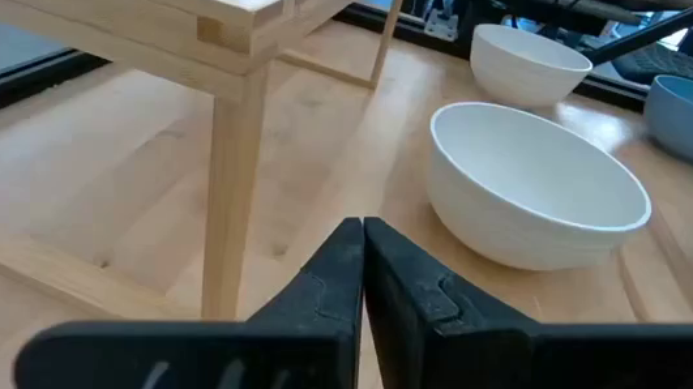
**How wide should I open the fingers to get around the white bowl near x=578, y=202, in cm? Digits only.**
12.1

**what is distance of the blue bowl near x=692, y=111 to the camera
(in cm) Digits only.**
48.7

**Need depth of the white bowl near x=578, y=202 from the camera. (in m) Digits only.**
0.304

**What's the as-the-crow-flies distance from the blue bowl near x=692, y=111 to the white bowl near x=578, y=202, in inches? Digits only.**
12.6

